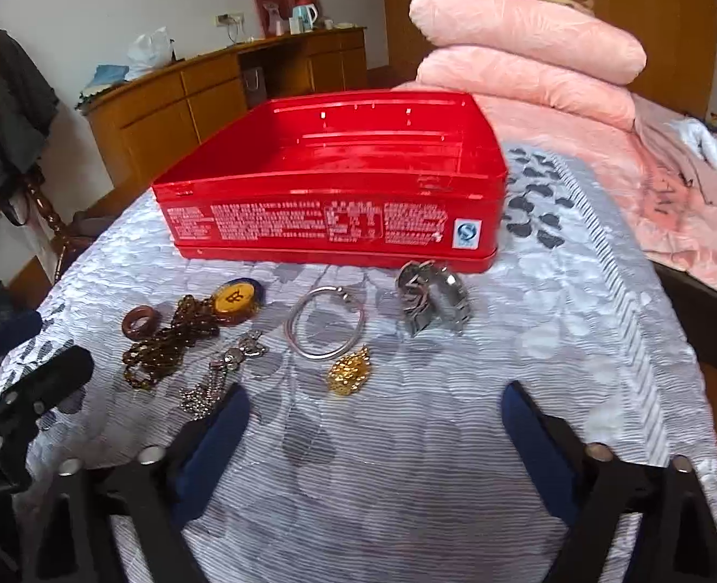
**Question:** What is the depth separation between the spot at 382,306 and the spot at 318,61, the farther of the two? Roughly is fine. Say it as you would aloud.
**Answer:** one hundred seventy-seven centimetres

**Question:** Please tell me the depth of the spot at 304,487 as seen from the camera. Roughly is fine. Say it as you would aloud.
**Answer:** twelve centimetres

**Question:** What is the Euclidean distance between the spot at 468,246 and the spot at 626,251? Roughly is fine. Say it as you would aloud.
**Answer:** fifteen centimetres

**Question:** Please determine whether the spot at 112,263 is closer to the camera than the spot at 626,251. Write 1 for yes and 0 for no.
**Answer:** 0

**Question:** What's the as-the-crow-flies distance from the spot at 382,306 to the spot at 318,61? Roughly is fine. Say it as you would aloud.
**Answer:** two hundred forty-four centimetres

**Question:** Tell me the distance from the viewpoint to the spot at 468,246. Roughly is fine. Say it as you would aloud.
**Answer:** nineteen centimetres

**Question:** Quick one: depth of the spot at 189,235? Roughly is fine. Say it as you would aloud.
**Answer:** twenty-three centimetres

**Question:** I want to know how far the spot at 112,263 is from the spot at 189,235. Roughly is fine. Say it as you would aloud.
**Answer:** twelve centimetres

